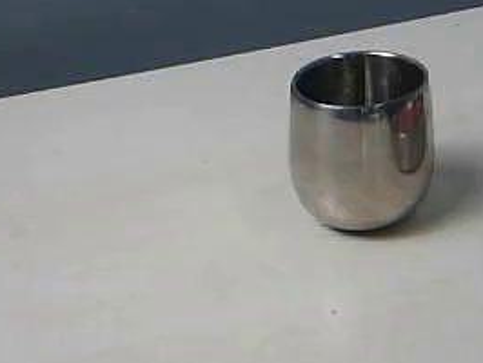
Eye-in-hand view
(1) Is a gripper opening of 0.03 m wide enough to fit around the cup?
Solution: no
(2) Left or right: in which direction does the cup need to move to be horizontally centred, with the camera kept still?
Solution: left
